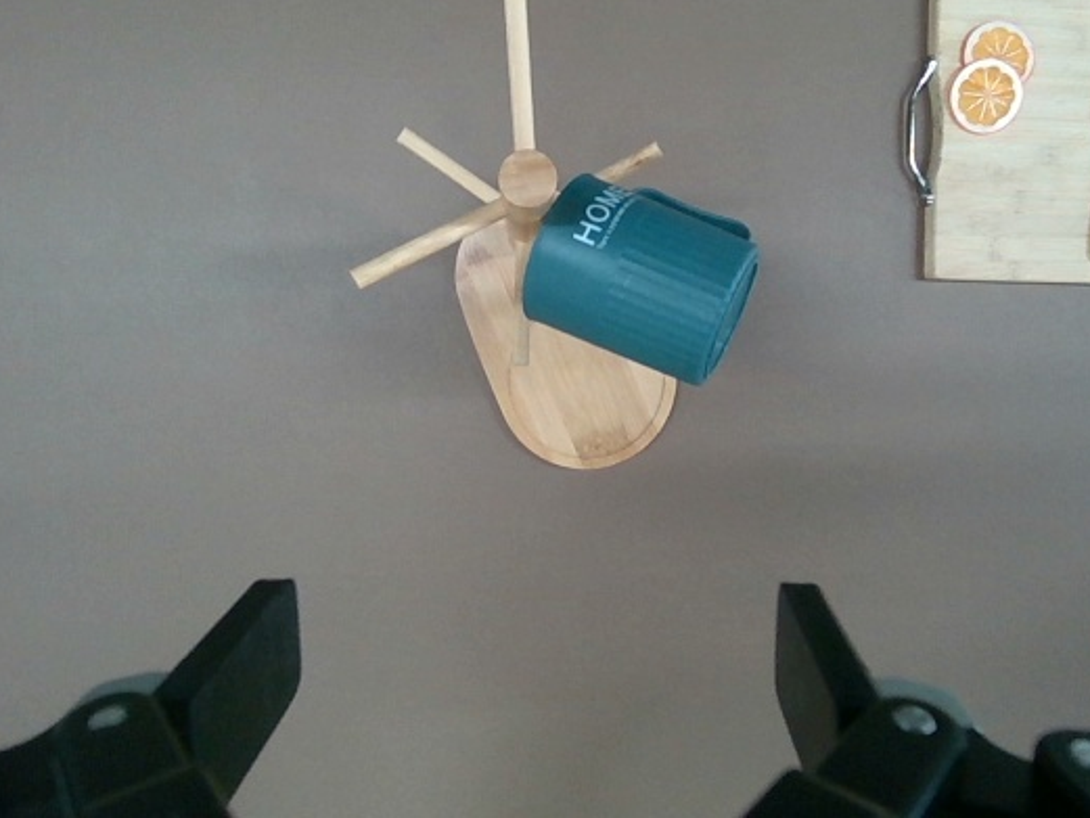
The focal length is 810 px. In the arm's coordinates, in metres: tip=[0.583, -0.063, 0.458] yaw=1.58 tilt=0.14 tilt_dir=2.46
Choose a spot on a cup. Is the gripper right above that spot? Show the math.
Cup: at (634, 273)
Where the gripper would land: (522, 420)
Gap right in the image ≈ 0.052 m
Gap up in the image ≈ 0.090 m
Image right, in the arm's axes = (cos(yaw), sin(yaw)) = (cos(1.58), sin(1.58)) = (-0.009, 1.000)
Image up, in the arm's axes = (-sin(yaw), cos(yaw)) = (-1.000, -0.009)
Move = gap right * image right + gap up * image up = 0.052 * (-0.009, 1.000) + 0.090 * (-1.000, -0.009) = (-0.090, 0.051) m
Goal = tip + move = (0.583, -0.063) + (-0.090, 0.051) = (0.493, -0.012) m
Distance to move = sqrt((-0.090)^2 + 0.051^2) = 0.103 m
Lined up (within 0.02 m)? 0.103 >= 0.02, so no
